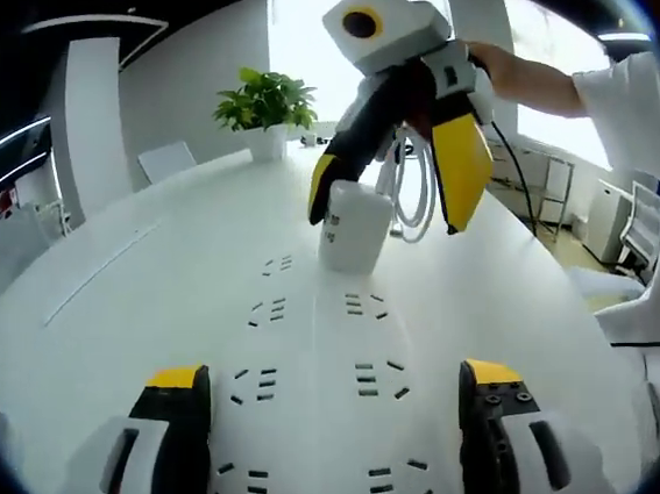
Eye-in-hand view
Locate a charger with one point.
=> (355, 226)
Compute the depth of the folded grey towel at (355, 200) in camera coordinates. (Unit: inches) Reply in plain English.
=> I can't see the folded grey towel here.
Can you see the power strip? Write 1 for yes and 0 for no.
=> 1
